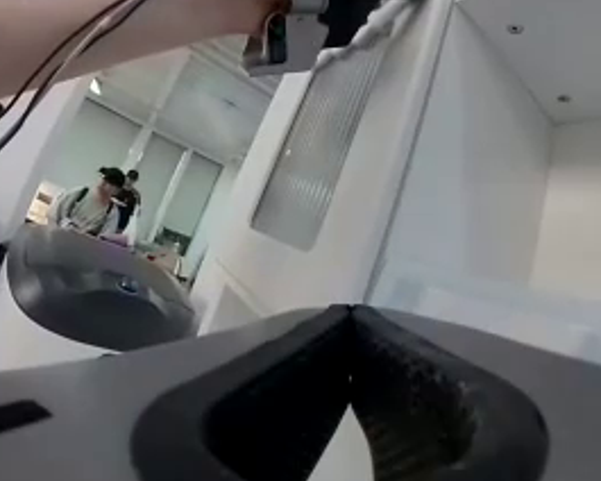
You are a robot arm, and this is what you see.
As for the surface at [221, 293] and the surface at [443, 259], the farther away is the surface at [221, 293].
The Euclidean distance from the surface at [157, 298] to the surface at [221, 293] measures 462mm.
As the crow flies, the surface at [150, 323] to the surface at [438, 216] is 734mm.
The nearer to the camera, of the surface at [438, 216] and the surface at [100, 114], is the surface at [438, 216].
The surface at [554, 17] appears at a camera distance of 200mm.
The distance between the lens and the surface at [150, 323] is 800mm.
Looking through the camera, the surface at [157, 298] is about 856mm away.
